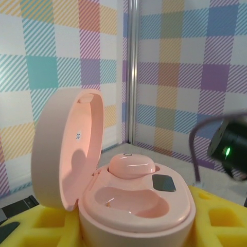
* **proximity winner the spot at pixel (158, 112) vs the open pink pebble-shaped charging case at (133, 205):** open pink pebble-shaped charging case at (133, 205)
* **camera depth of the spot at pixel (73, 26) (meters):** 0.622
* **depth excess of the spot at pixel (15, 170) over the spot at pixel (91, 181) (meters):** 0.481
